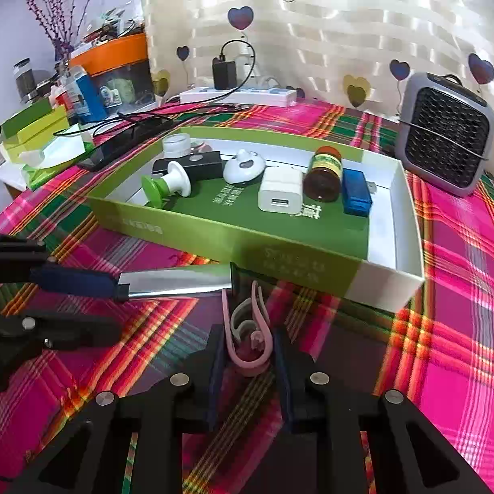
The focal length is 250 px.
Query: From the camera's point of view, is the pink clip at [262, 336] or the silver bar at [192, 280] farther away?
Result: the silver bar
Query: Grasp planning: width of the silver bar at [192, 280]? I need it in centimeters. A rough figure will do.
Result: 2 centimeters
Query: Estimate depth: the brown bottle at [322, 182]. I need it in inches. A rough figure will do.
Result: 7 inches
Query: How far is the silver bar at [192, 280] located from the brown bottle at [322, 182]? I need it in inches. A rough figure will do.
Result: 5 inches
